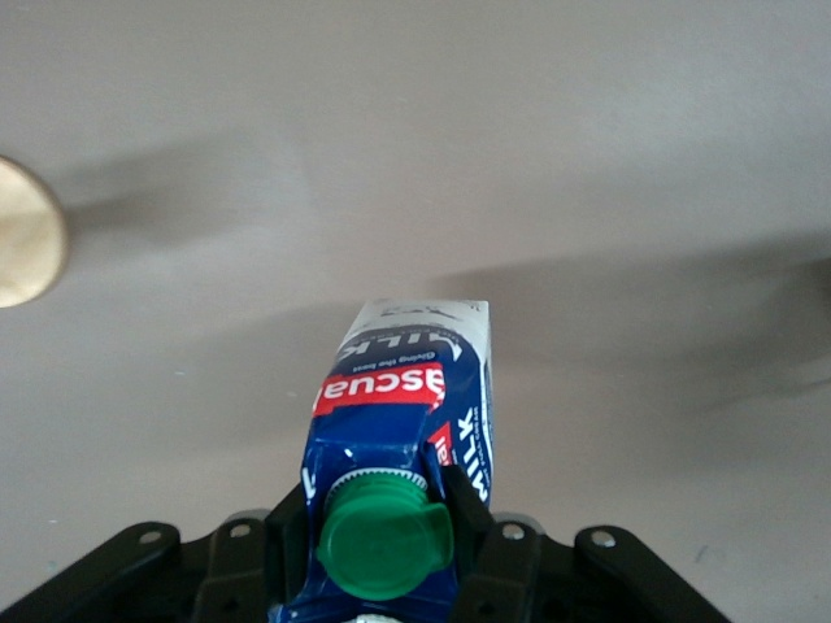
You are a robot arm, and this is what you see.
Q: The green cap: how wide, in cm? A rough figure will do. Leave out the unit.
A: 3
